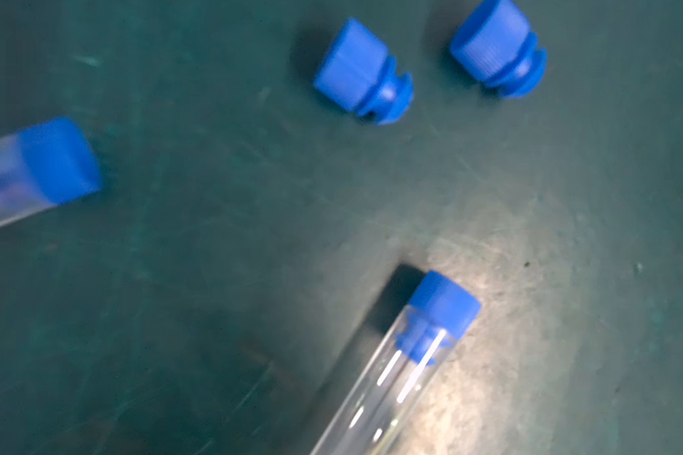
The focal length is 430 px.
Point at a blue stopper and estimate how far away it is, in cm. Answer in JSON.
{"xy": [359, 80], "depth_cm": 9.8}
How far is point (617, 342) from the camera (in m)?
0.12
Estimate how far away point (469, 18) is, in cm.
10.6
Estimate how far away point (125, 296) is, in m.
0.10
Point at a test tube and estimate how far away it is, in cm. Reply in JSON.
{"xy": [35, 169], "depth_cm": 9.3}
